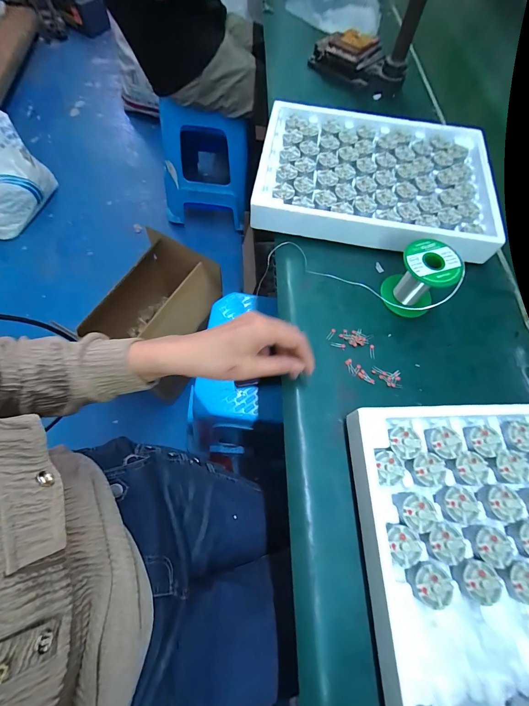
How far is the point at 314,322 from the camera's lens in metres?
0.401

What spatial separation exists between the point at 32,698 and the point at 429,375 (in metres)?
0.436

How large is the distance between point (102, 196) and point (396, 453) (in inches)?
67.03

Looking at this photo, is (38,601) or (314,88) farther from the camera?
(314,88)

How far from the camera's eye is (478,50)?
1.237 m

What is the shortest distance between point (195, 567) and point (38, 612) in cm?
26.1

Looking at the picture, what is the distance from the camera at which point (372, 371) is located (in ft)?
1.217

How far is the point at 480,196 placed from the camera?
1.507 feet

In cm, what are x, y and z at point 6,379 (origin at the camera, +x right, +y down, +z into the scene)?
(-23.8, 2.5, 27.9)

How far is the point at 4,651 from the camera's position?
0.578 ft

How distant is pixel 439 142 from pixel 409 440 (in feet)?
1.628

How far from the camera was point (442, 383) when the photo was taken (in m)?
0.368

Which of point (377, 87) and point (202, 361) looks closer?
point (202, 361)

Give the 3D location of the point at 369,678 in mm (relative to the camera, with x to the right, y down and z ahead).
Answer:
(92, 285, 265)

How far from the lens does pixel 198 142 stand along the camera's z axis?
58.47 inches

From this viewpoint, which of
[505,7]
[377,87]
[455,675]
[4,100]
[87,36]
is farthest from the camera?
[87,36]

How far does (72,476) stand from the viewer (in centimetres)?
34.1

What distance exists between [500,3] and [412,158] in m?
1.291

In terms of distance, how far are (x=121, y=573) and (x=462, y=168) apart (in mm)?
704

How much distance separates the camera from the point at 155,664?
12.94 inches

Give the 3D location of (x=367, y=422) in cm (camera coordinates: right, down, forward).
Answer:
(10.3, 6.9, 30.2)

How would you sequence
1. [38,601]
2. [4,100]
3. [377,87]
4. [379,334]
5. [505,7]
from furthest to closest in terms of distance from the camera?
[4,100], [505,7], [377,87], [379,334], [38,601]

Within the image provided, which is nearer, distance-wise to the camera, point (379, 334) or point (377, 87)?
point (379, 334)
